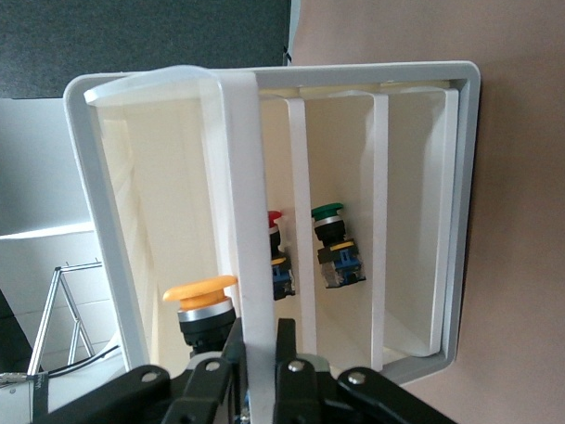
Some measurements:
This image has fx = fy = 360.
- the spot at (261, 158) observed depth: 130 millimeters.
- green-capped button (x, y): (328, 212)
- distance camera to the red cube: Not in view.
